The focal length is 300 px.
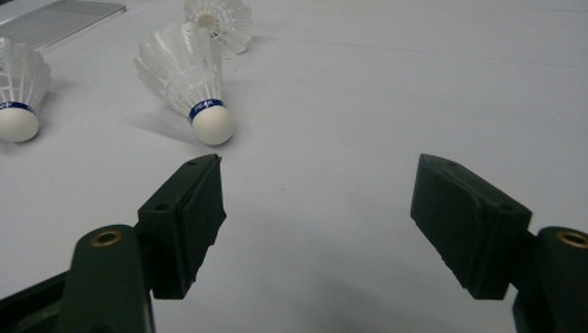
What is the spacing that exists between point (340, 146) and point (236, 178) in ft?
0.214

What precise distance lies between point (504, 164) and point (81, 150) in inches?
10.53

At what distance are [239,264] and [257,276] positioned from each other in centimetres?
1.1

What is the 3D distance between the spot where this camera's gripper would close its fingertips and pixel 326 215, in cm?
4.4

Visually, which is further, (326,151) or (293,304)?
(326,151)

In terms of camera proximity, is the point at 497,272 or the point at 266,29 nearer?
the point at 497,272

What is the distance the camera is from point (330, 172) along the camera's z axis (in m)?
0.170

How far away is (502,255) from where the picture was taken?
0.069m

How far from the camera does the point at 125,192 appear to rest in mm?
177

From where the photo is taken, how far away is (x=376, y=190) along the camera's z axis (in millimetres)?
159

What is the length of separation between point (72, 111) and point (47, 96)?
0.047m

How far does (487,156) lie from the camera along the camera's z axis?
0.555 feet

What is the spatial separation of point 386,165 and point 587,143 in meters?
0.115

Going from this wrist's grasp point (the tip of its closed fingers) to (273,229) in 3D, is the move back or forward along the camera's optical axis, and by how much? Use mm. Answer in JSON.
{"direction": "forward", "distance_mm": 36}

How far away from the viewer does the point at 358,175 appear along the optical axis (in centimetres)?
16.7

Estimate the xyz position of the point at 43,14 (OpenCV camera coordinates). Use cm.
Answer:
(-35.5, -21.6, 42.6)

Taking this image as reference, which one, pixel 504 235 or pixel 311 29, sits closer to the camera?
pixel 504 235

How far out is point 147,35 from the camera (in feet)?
1.123

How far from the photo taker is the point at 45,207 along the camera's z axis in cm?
17.5

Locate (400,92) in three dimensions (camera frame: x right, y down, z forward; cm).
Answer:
(7.7, -5.4, 21.9)

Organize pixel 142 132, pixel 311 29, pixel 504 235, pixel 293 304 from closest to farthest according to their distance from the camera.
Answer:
pixel 504 235 < pixel 293 304 < pixel 142 132 < pixel 311 29

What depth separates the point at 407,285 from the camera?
4.87 inches

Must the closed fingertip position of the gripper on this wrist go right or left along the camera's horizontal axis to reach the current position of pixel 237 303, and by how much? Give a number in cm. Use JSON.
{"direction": "left", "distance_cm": 3.2}

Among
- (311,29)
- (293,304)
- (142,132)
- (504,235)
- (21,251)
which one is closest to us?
(504,235)

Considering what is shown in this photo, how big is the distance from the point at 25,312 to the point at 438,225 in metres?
0.098

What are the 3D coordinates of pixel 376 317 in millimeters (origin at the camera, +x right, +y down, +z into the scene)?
(32, 59, 117)

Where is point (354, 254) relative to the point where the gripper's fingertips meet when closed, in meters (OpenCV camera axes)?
(0.019, 0.033, 0.023)
